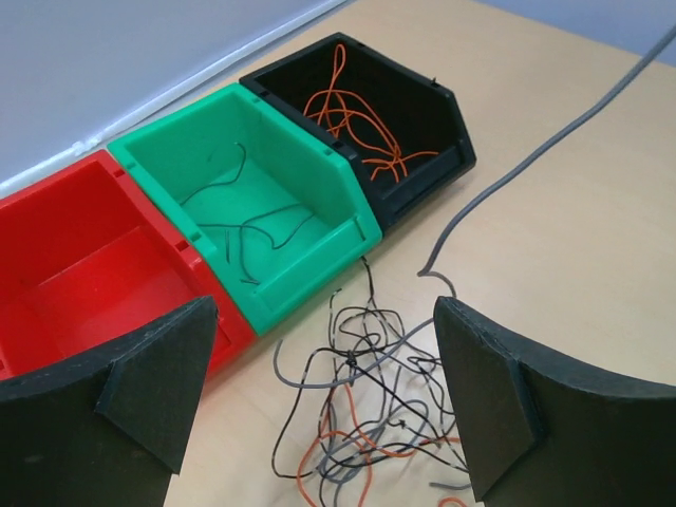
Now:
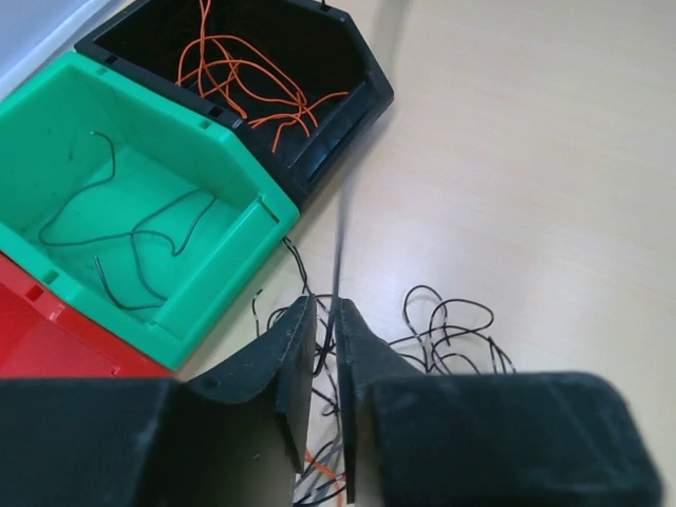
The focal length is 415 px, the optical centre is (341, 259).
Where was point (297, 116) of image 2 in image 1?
[391, 164]
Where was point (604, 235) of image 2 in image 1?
[644, 314]
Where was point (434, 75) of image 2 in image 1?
[512, 154]
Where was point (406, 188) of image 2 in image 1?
[472, 239]
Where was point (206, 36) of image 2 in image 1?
[333, 89]
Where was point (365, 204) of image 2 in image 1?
[435, 244]
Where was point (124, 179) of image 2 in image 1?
[242, 184]
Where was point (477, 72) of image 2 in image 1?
[551, 158]
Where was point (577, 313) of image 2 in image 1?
hidden
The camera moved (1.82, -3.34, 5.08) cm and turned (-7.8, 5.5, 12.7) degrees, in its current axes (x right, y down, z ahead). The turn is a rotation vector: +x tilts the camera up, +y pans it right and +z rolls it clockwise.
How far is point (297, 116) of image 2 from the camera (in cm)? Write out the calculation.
Same point in image 1: (391, 164)
Lens distortion: small
With the camera's turn undone = (391, 164) rotated by (7.8, -5.5, -12.7) degrees = (323, 99)
Disparity in x = 323 − 297 = 26 px
Pixels from centre = 323 − 341 = -18 px
Depth = (focal length × move right − pixels from centre × move ahead) ÷ disparity = (415 × 1.82 − (-18) × 5.08) ÷ 26 = (755.3 − (-91.44)) ÷ 26 = 846.74 ÷ 26 = 32.6 cm
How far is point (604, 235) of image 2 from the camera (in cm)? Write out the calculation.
Same point in image 1: (644, 314)
Lens distortion: small
With the camera's turn undone = (644, 314) rotated by (7.8, -5.5, -12.7) degrees = (586, 196)
Disparity in y = 196 − 235 = -39 px
Pixels from centre = 196 − 259 = -63 px
Depth = (focal length × move down − pixels from centre × move ahead) ÷ disparity = (415 × (-3.34) − (-63) × 5.08) ÷ (-39) = (-1386.1 − (-320.04)) ÷ (-39) = -1066.06 ÷ (-39) = 27.3 cm
